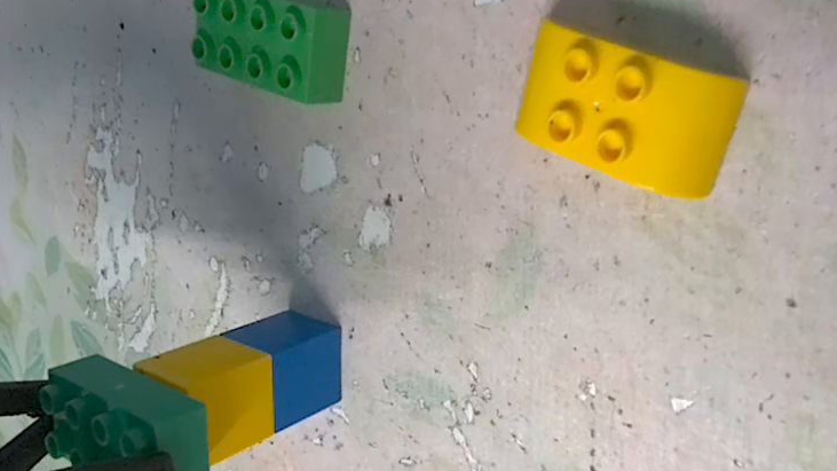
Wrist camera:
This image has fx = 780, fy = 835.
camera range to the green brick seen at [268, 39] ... 28.4 centimeters
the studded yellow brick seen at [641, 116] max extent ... 5.7 centimeters
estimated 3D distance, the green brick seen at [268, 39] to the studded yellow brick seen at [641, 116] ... 14.5 centimeters
